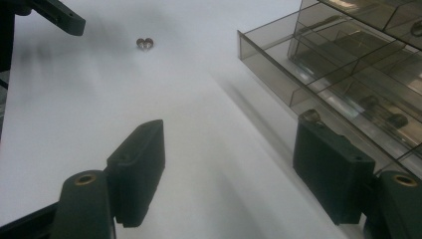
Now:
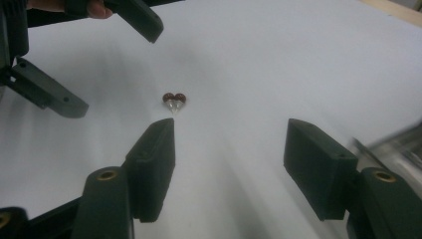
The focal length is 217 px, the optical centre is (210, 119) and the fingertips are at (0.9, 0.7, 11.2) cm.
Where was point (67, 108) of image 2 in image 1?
[72, 23]
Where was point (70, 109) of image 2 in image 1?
[74, 24]
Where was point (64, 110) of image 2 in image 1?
[69, 25]
